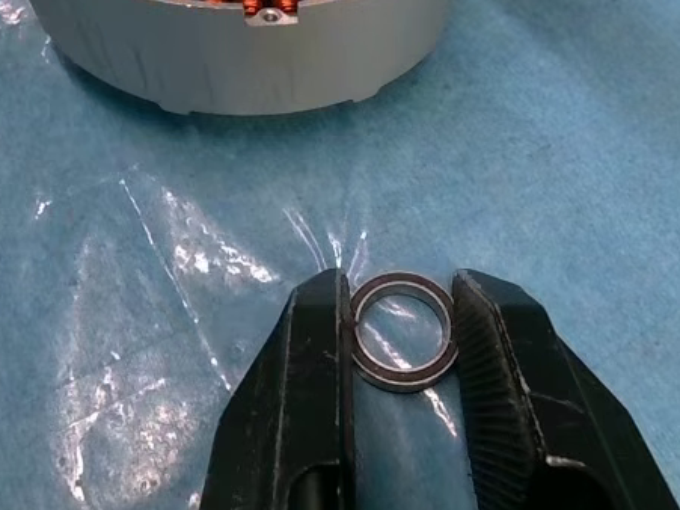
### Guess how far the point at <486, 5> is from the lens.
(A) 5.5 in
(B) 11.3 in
(A) 5.5 in

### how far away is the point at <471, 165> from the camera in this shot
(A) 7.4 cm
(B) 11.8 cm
(B) 11.8 cm

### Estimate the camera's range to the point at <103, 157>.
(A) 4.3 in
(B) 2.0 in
(A) 4.3 in

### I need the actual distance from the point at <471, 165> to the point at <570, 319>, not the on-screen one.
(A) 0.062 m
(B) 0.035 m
(B) 0.035 m

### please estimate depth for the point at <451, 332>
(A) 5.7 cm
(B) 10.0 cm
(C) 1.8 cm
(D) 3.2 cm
(B) 10.0 cm

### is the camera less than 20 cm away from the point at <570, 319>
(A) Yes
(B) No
(A) Yes

